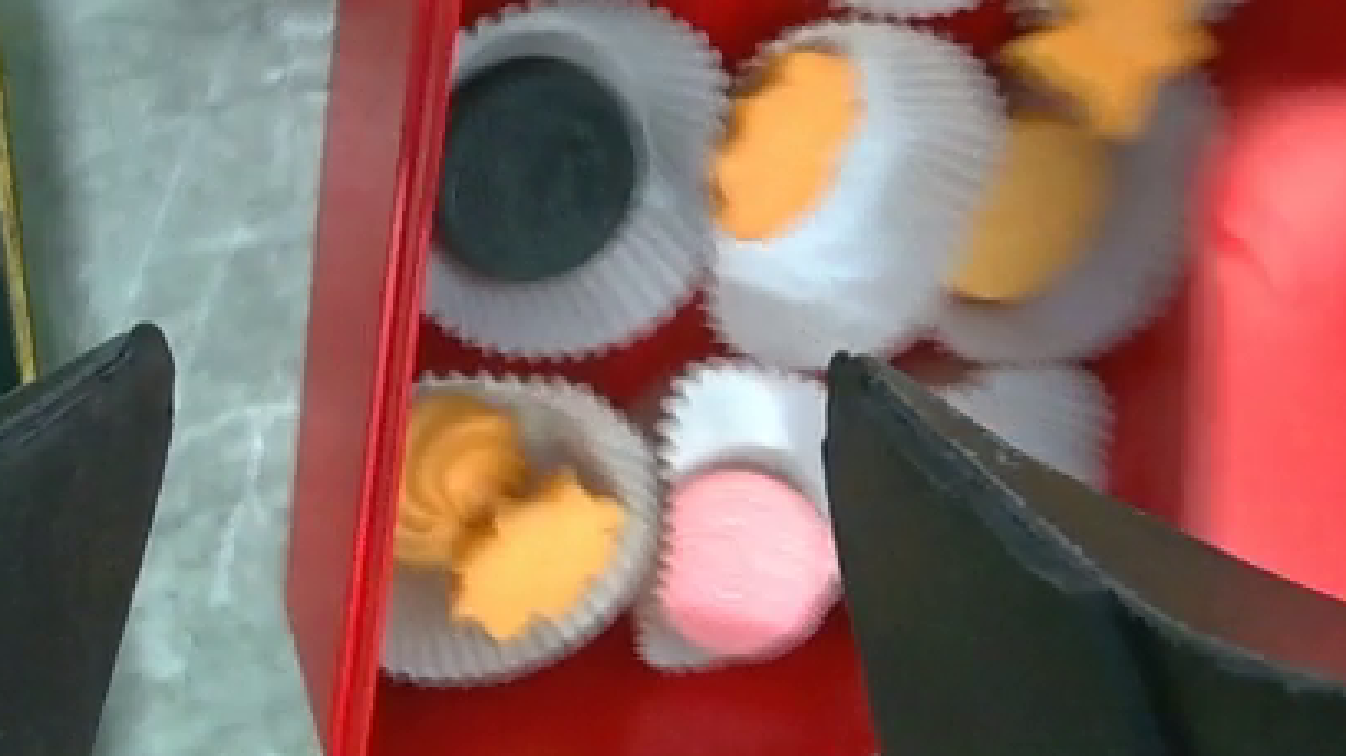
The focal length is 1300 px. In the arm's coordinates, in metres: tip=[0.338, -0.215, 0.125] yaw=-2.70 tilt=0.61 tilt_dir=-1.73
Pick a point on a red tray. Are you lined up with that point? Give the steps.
Red tray: pixel (598, 731)
Spot straight below the gripper: (338, 147)
Error right in the picture: about 0.051 m
Error up in the picture: about -0.146 m
Picture right, in the arm's axes = (cos(yaw), sin(yaw)) = (cos(-2.70), sin(-2.70)) = (-0.904, -0.427)
Picture up, in the arm's axes = (-sin(yaw), cos(yaw)) = (0.427, -0.904)
Move = error right * picture right + error up * picture up = 0.051 * (-0.904, -0.427) + (-0.146) * (0.427, -0.904) = (-0.108, 0.110) m
New position = tip + move = (0.338, -0.215) + (-0.108, 0.110) = (0.230, -0.105) m
Length of the move = sqrt((-0.108)^2 + 0.110^2) = 0.154 m
Lined up (within 0.02 m)? 0.154 >= 0.02, so no
